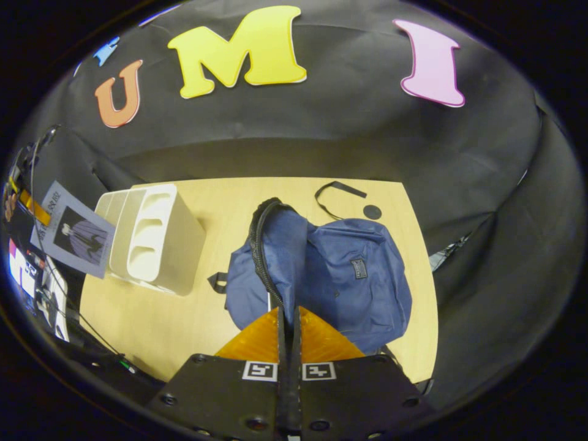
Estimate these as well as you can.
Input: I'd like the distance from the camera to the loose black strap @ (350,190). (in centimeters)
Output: Approx. 60.6 cm
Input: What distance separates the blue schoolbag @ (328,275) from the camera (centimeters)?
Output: Approx. 39.2 cm
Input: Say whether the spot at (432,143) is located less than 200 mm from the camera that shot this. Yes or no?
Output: No
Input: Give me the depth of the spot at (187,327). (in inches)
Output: Approx. 14.1 in
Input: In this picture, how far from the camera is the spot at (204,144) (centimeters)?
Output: Approx. 52.6 cm
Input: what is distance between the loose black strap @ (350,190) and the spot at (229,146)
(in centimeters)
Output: Approx. 40.4 cm
